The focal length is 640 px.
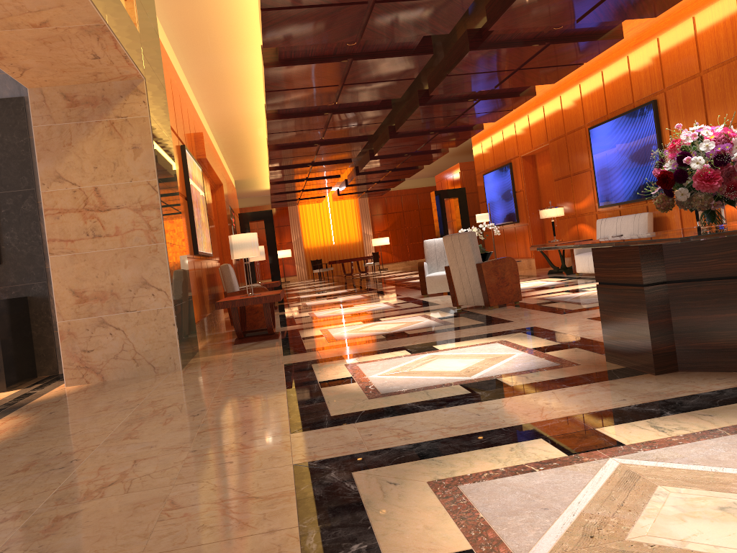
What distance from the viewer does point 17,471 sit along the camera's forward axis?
3176 millimetres

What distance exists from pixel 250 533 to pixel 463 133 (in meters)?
13.1

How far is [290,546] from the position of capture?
1.94 meters

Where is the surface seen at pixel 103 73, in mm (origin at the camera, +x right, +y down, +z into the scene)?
(-2354, -1572, 5660)

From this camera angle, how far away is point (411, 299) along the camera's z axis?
35.3ft

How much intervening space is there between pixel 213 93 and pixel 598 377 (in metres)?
10.0

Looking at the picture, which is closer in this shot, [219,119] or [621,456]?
[621,456]

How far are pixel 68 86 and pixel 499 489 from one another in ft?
17.7

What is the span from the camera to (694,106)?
8.70 metres

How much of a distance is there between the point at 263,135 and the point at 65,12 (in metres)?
11.9

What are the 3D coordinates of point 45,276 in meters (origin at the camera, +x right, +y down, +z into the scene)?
(-3.43, 0.27, 6.77)

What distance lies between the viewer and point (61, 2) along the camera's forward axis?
417cm

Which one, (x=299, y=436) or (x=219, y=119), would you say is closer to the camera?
(x=299, y=436)

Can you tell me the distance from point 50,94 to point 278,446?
4.42m

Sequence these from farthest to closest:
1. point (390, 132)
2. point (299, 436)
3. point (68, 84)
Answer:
point (390, 132) → point (68, 84) → point (299, 436)

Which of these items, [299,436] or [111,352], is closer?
[299,436]

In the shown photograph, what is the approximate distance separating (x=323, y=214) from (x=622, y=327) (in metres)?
27.0

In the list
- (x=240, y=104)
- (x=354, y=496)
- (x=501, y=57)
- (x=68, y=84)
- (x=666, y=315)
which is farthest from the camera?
(x=240, y=104)

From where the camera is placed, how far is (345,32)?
6974 millimetres

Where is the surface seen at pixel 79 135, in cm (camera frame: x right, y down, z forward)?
(-265, -106, 586)

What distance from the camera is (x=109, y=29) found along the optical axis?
4715 mm

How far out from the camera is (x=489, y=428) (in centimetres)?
289

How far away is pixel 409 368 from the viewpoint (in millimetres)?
4578
